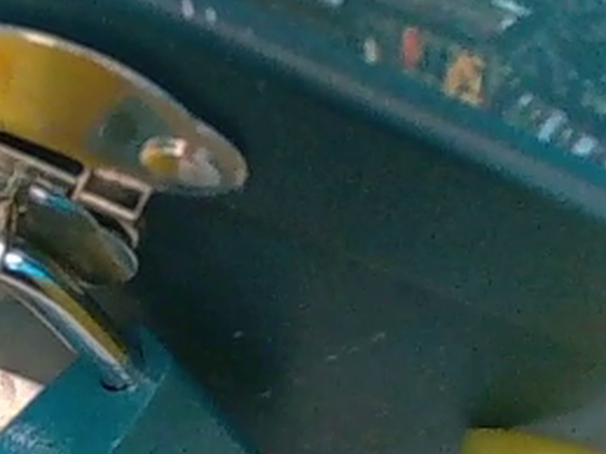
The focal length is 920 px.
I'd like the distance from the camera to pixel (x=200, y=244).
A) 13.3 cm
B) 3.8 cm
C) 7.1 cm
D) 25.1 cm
C)
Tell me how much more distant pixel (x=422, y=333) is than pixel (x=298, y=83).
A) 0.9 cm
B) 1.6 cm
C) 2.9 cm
C)
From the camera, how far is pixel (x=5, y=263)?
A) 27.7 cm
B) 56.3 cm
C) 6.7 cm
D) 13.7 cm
C)
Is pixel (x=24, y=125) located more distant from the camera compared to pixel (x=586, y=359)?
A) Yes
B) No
B)
